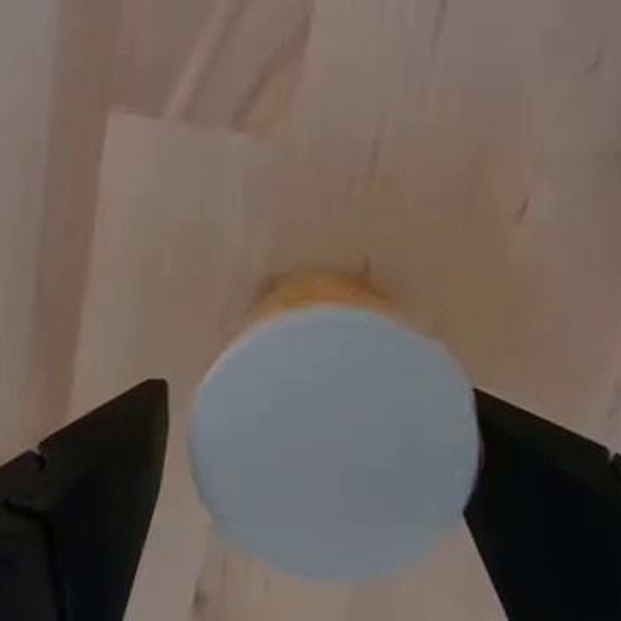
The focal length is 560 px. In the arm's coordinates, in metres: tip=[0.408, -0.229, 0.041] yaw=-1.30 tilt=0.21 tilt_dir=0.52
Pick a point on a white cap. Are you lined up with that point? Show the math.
White cap: at (328, 439)
Going straight down, the gripper lands at: (312, 413)
Gap right in the picture ≈ 0.001 m
Gap up in the picture ≈ 0.004 m
Picture right, in the arm's axes = (cos(yaw), sin(yaw)) = (cos(-1.30), sin(-1.30)) = (0.267, -0.964)
Picture up, in the arm's axes = (-sin(yaw), cos(yaw)) = (0.964, 0.267)
Move = gap right × picture right + gap up × picture up = 0.001 × (0.267, -0.964) + 0.004 × (0.964, 0.267) = (0.004, 0.000) m
Goal = tip + move = (0.408, -0.229) + (0.004, 0.000) = (0.412, -0.229) m
Length of the move = √(0.004² + 0.000²) = 0.004 m
Lined up (within 0.02 m)? 0.004 < 0.02, so yes
